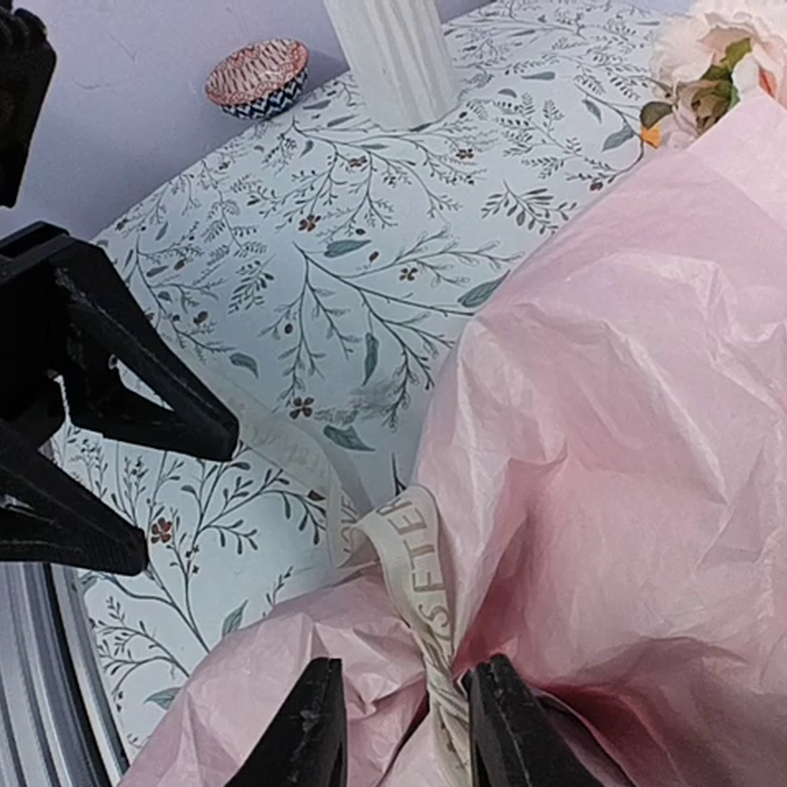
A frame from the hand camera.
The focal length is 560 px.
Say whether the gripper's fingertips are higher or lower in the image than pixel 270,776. In the image, the gripper's fingertips appear higher than pixel 270,776.
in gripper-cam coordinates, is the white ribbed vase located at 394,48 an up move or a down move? Move the hand up.
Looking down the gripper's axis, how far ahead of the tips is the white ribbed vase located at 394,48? About 38.6cm.
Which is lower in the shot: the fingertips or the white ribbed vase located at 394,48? The fingertips are lower in the shot.
